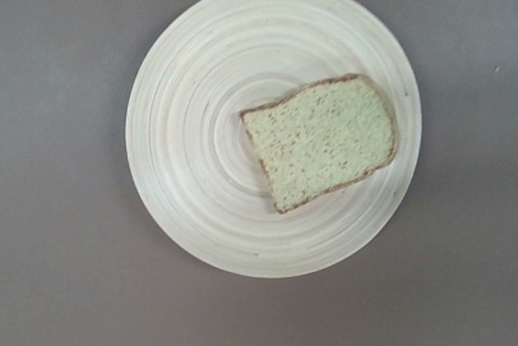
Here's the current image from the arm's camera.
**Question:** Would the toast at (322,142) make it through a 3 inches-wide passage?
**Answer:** nope

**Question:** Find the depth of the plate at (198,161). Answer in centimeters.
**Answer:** Its depth is about 53.6 centimeters.

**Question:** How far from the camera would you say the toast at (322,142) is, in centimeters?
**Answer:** 51.2 centimeters or so.

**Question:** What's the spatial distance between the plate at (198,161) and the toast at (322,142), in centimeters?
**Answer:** Just about 13.3 centimeters.

